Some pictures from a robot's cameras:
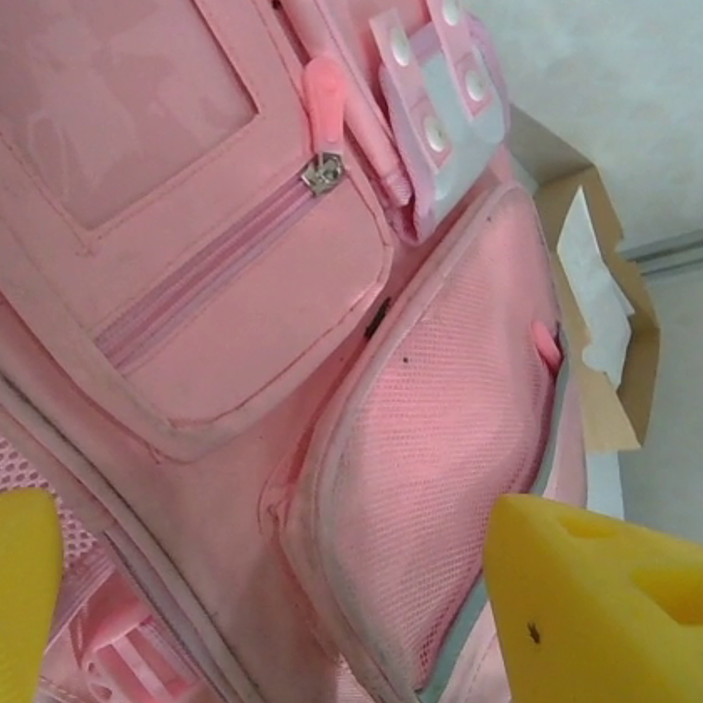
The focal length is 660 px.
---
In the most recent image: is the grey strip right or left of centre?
Right.
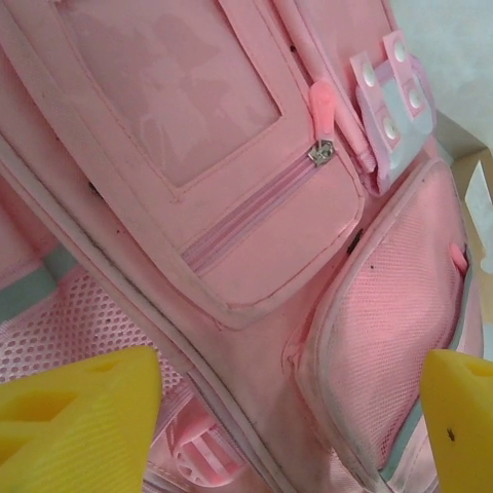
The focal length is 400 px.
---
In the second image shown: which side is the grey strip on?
Right.
